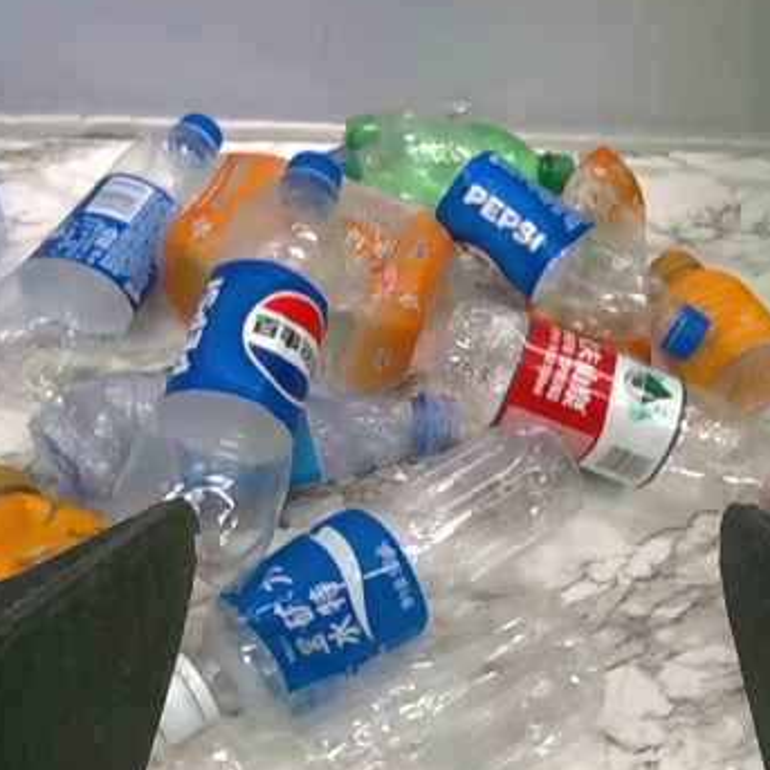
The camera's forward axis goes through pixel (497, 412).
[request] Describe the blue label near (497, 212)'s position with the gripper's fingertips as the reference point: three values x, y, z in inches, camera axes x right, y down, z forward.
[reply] [0.3, -5.3, 14.0]
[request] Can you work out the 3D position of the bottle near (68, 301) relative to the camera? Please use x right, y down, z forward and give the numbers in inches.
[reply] [-8.7, -2.2, 17.7]
